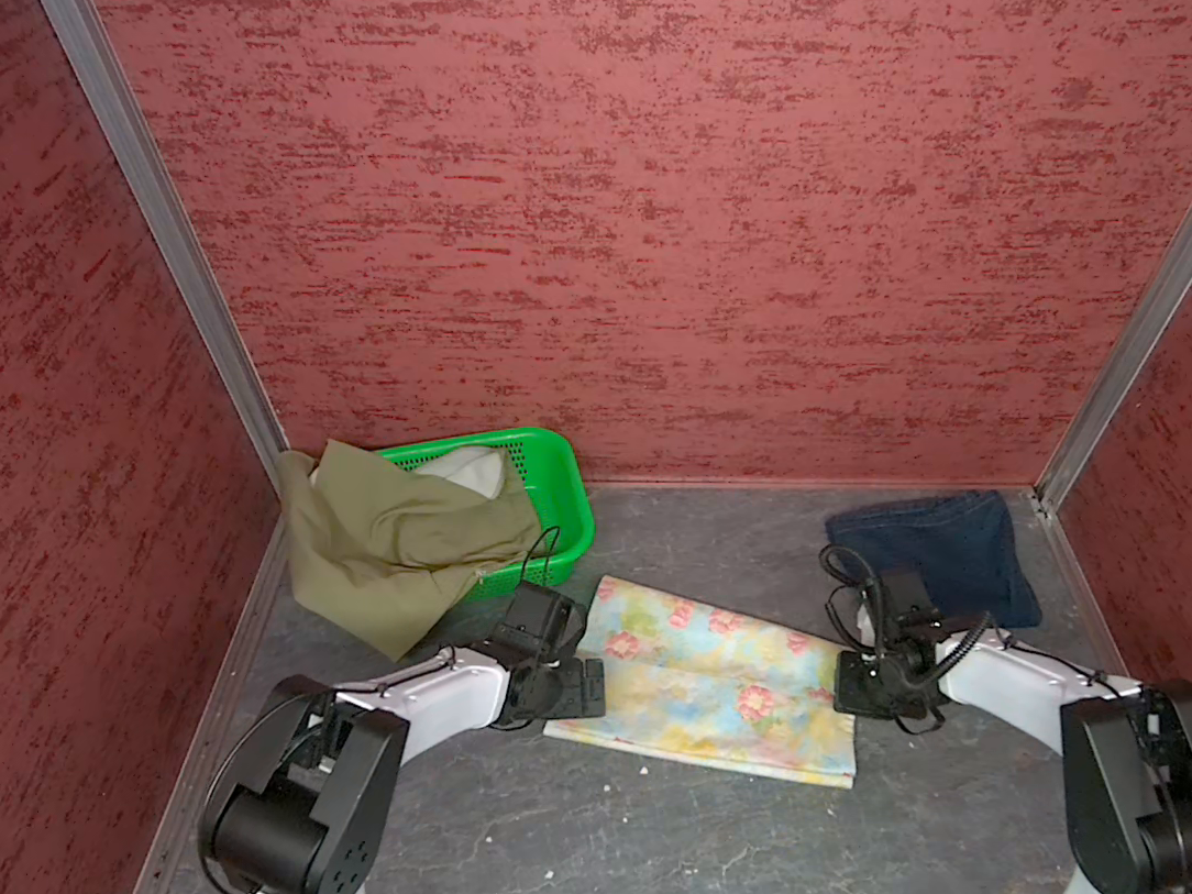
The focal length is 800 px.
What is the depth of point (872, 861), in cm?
88.1
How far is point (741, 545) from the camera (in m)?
1.17
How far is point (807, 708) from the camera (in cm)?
97.5
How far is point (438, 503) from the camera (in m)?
1.16
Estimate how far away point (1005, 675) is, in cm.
62.6
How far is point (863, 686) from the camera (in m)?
0.88
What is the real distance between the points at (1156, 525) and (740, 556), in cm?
54.3
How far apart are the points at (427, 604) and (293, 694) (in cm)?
46.9
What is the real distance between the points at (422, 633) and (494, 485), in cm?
28.5
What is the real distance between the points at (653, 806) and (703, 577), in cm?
35.3
